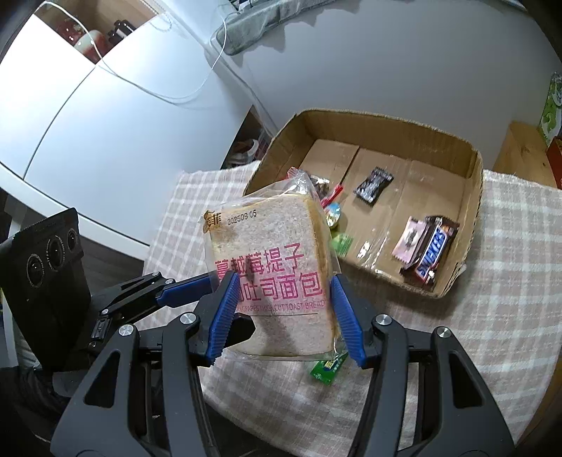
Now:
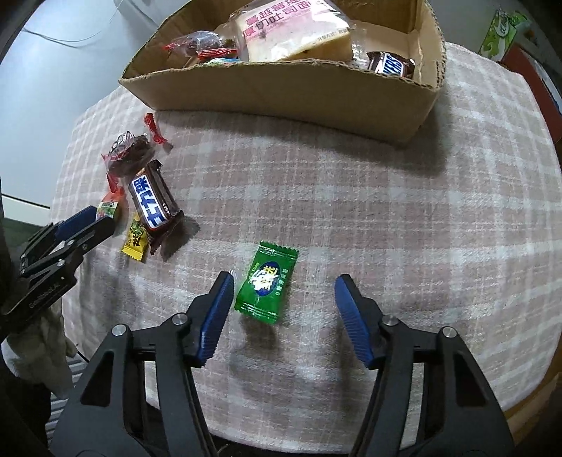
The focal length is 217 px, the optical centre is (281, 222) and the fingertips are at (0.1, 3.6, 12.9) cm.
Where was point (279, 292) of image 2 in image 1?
[335, 370]
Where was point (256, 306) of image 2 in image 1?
[321, 374]
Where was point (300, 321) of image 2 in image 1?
[341, 385]
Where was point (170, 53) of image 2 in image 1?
[280, 172]
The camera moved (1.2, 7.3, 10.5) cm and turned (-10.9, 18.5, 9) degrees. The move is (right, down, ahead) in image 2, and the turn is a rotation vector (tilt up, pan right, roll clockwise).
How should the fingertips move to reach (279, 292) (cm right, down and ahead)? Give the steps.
In image 1: (335, 370)
Lens distortion: too large to triangulate
Depth ≈ 11.5 cm
Right of the camera = (x - centre x) × depth / focal length = (279 - 281) × 11.5 / 217 = -0.1 cm
Down from the camera = (y - centre y) × depth / focal length = (292 - 222) × 11.5 / 217 = 3.7 cm
From the fingertips = (right, down, depth) - fingertips = (-0.1, 3.7, 11.5) - (0.1, 3.6, 12.9) = (-0.2, 0.1, -1.4) cm
Is that point where the fingertips would close? yes
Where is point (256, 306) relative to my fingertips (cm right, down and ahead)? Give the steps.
In image 1: (321, 374)
Lens distortion: too large to triangulate
Depth ≈ 11.0 cm
Right of the camera ≈ -1.4 cm
Down from the camera ≈ 4.5 cm
From the fingertips = (right, down, depth) - fingertips = (-1.4, 4.5, 11.0) - (0.1, 3.6, 12.9) = (-1.5, 0.9, -1.9) cm
Is that point where the fingertips would close? yes
